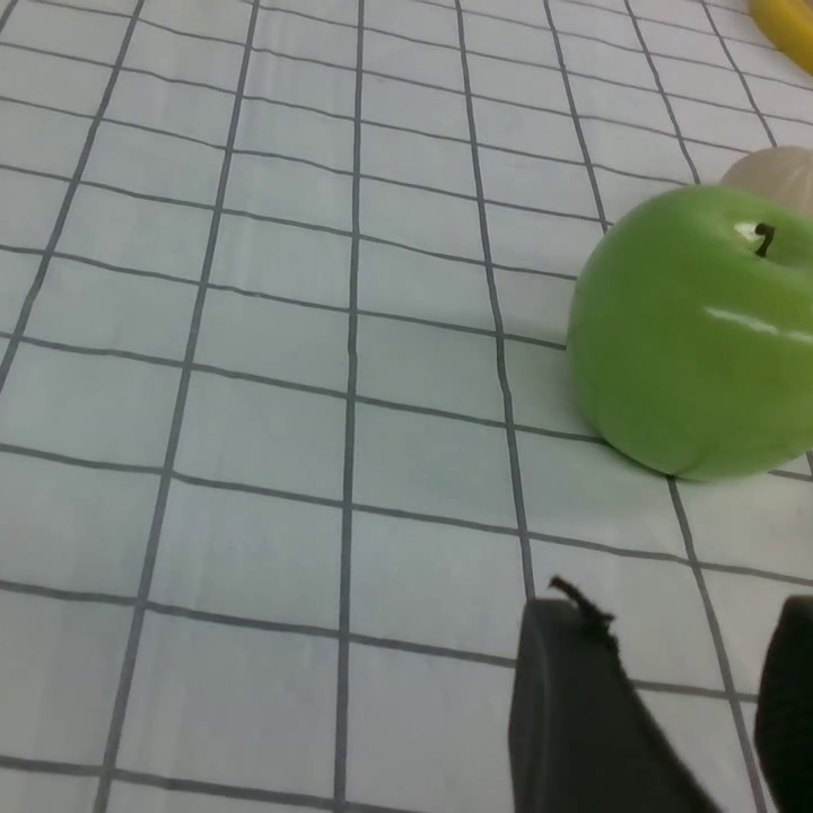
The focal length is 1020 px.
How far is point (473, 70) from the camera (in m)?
0.451
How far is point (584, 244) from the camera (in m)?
0.372
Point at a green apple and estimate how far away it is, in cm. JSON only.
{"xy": [724, 308], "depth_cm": 25.1}
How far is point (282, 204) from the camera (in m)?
0.352
